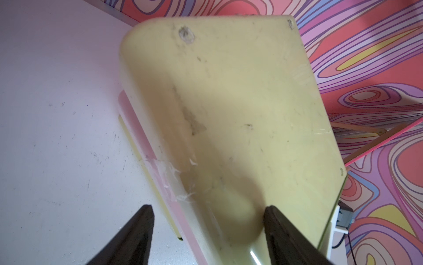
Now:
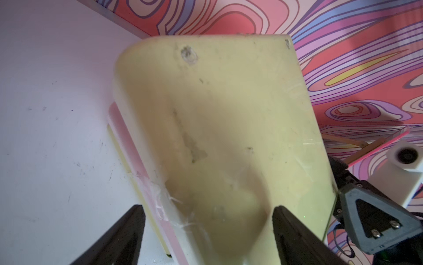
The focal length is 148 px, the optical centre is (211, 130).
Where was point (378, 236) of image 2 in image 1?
moved
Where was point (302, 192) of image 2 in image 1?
[308, 169]
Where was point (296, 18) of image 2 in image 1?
[302, 0]
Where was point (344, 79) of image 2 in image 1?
[358, 62]
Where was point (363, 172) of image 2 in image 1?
[382, 162]
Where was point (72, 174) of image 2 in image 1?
[90, 163]
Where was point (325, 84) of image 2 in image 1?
[337, 69]
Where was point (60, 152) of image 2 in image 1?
[78, 143]
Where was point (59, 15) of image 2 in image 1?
[71, 16]
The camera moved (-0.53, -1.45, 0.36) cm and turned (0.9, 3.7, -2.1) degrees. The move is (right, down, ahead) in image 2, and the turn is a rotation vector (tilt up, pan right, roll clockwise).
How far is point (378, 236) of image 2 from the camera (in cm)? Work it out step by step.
In image 1: it moved, so can't triangulate
Estimated depth: about 17.8 cm
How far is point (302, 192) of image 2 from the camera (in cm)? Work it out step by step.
In image 1: (308, 169)
Lens distortion: small, but non-square pixels can throw off triangulation
Estimated depth: about 13.8 cm
